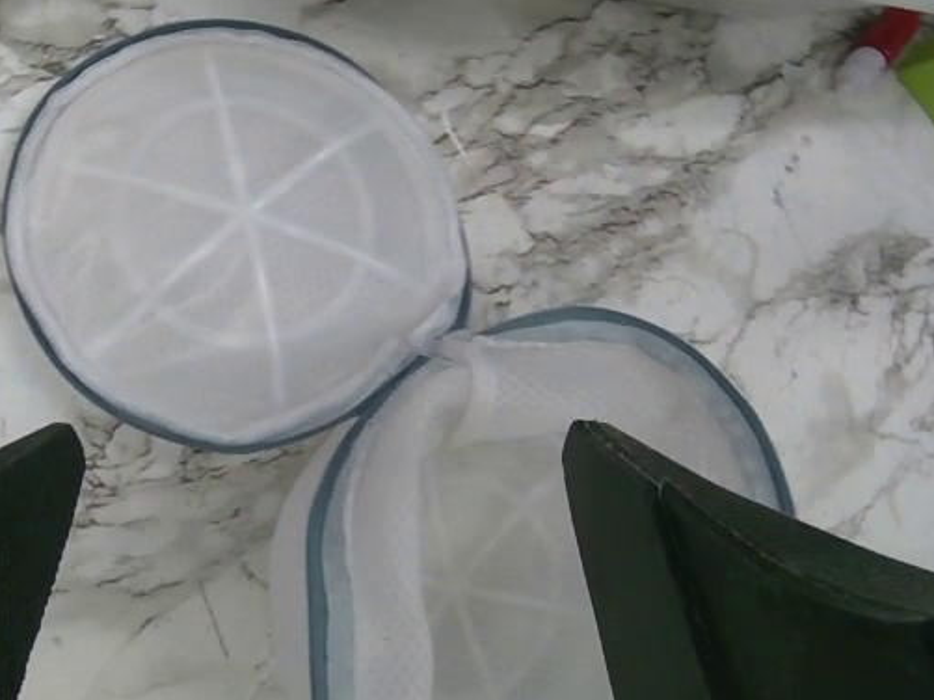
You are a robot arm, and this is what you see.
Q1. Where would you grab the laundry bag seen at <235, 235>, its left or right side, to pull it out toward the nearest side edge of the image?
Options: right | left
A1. left

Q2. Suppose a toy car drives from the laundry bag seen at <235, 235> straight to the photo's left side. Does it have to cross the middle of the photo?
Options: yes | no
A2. no

